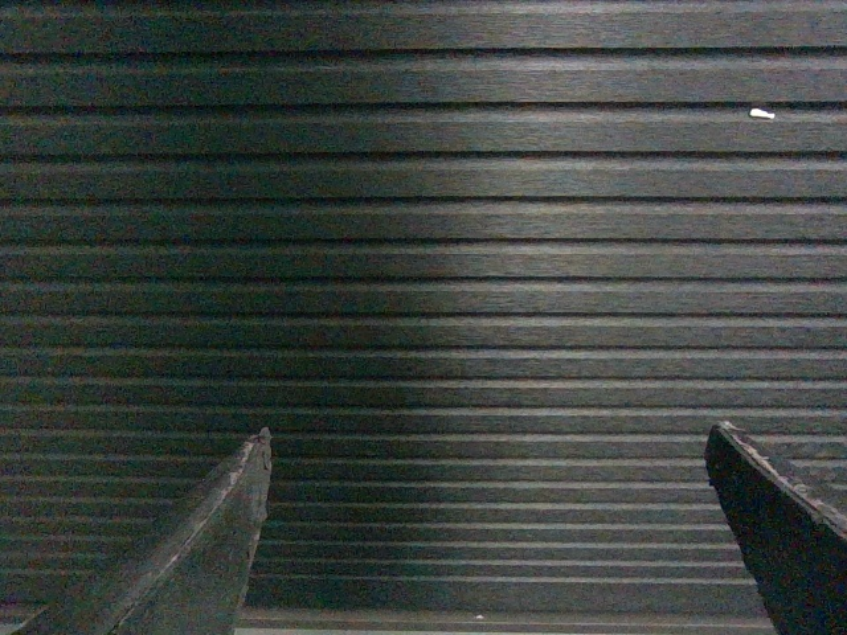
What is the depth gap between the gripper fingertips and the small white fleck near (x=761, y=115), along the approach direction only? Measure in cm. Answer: 18.8 centimeters.
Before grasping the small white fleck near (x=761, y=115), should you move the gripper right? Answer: Yes.
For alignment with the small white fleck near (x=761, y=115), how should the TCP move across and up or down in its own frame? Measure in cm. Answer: 14.1 centimeters right, then 3.3 centimeters up.
